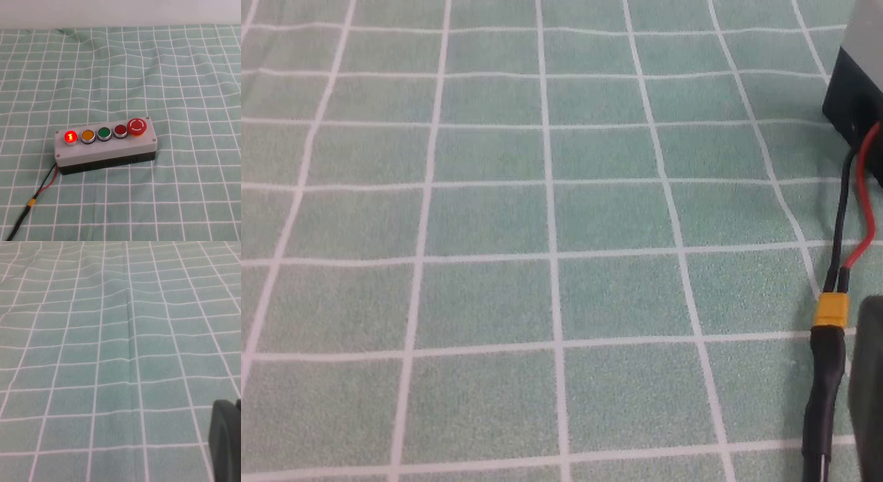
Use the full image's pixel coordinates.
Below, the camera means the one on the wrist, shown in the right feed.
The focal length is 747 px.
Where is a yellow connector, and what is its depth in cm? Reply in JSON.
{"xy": [831, 311], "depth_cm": 26.0}
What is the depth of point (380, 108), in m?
0.335
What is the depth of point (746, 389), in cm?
24.2
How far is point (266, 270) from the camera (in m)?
0.265
